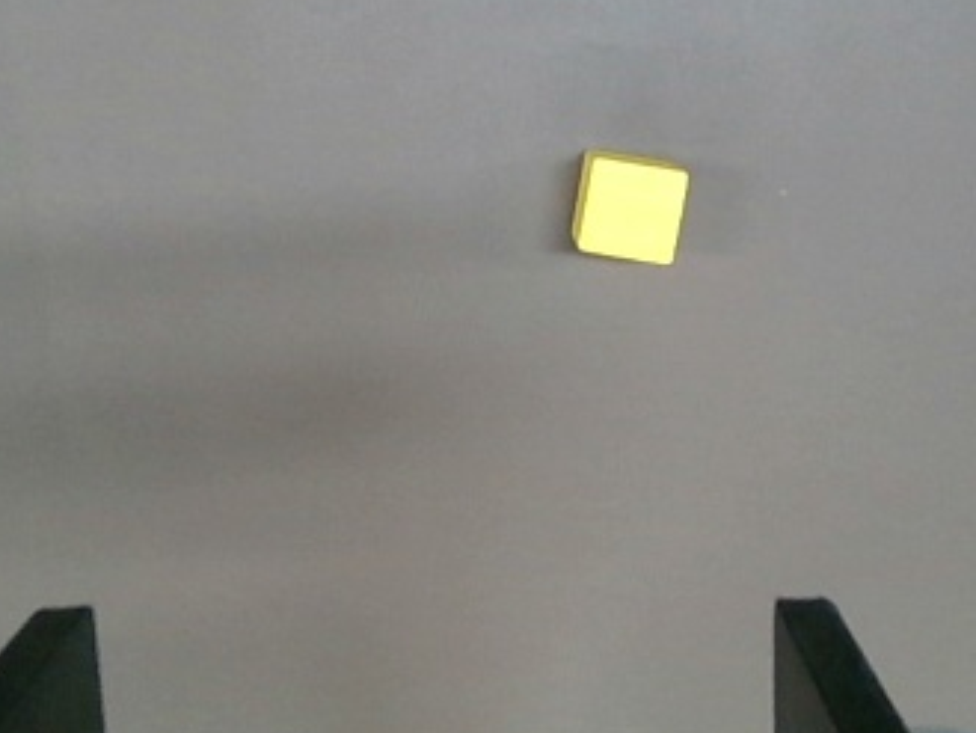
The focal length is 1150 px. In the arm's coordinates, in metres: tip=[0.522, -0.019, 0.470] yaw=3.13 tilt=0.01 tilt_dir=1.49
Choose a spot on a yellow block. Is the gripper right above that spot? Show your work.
Yellow block: pixel (630, 209)
Spot straight below the gripper: (487, 206)
Offset right in the picture ≈ 0.074 m
Offset up in the picture ≈ 0.003 m
Picture right, in the arm's axes = (cos(yaw), sin(yaw)) = (cos(3.13), sin(3.13)) = (-1.000, 0.012)
Picture up, in the arm's axes = (-sin(yaw), cos(yaw)) = (-0.012, -1.000)
Move = offset right × picture right + offset up × picture up = 0.074 × (-1.000, 0.012) + 0.003 × (-0.012, -1.000) = (-0.074, -0.002) m
New position = tip + move = (0.522, -0.019) + (-0.074, -0.002) = (0.448, -0.021) m
Distance to move = √((-0.074)² + (-0.002)²) = 0.074 m
Lined up (within 0.02 m)? 0.074 ≥ 0.02, so no
